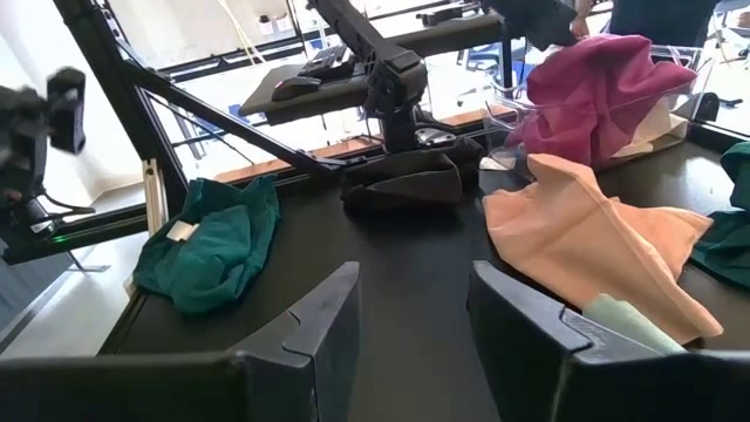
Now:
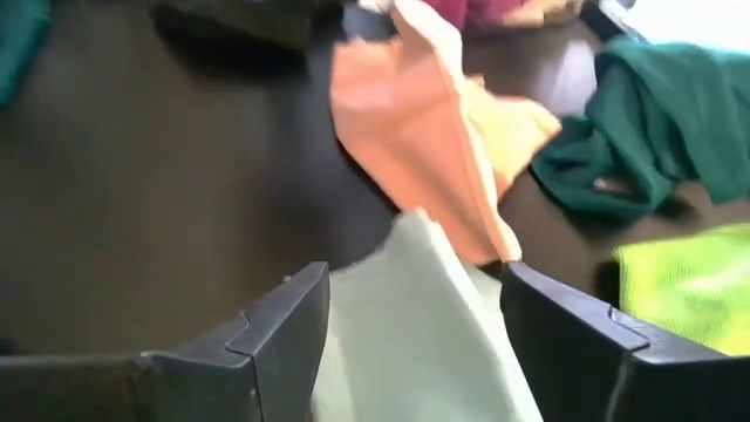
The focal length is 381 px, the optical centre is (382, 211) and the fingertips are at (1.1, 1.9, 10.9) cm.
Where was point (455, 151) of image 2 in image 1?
[619, 246]
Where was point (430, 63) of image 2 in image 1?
[574, 187]
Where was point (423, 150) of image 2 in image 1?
[588, 251]
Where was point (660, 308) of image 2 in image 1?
out of view
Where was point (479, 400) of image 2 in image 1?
out of view
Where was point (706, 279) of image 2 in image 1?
out of view
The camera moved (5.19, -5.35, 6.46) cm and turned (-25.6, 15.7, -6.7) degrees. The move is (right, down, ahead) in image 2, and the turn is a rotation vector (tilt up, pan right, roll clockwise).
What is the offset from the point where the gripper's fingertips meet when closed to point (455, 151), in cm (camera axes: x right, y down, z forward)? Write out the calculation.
Match in image 1: (619, 246)
Lens distortion: small
With the camera's turn undone = (619, 246) rotated by (25.6, -15.7, 6.7) degrees = (503, 96)
Shift in y = 96 - 151 = -55 px
Pixels from centre = 96 - 211 = -115 px
Depth = (focal length * move down - pixels from centre * move ahead) / shift = (381 * (-5.35) - (-115) * 6.46) / (-55) = (-2038.35 - (-742.9)) / (-55) = -1295.45 / (-55) = 23.6 cm
Right of the camera = (x - centre x) * depth / focal length = (455 - 382) * 23.6 / 381 = 4.5 cm
Down from the camera = (y - centre y) * depth / focal length = (151 - 211) * 23.6 / 381 = -3.7 cm
From the fingertips = (right, down, depth) - fingertips = (4.5, -3.7, 23.6) - (1.1, 1.9, 10.9) = (3.4, -5.6, 12.7) cm
Between the fingers? no
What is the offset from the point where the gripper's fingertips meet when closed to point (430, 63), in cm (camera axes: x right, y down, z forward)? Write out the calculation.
Match in image 1: (574, 187)
Lens distortion: small
With the camera's turn undone = (574, 187) rotated by (25.6, -15.7, 6.7) degrees = (482, 28)
Shift in x = 482 - 430 = 52 px
Pixels from centre = 482 - 382 = 100 px
Depth = (focal length * move right - pixels from centre * move ahead) / shift = (381 * 5.19 - 100 * 6.46) / 52 = (1977.39 - 646) / 52 = 1331.39 / 52 = 25.6 cm
Right of the camera = (x - centre x) * depth / focal length = (430 - 382) * 25.6 / 381 = 3.2 cm
Down from the camera = (y - centre y) * depth / focal length = (63 - 211) * 25.6 / 381 = -9.9 cm
From the fingertips = (right, down, depth) - fingertips = (3.2, -9.9, 25.6) - (1.1, 1.9, 10.9) = (2.1, -11.8, 14.7) cm
Between the fingers? no
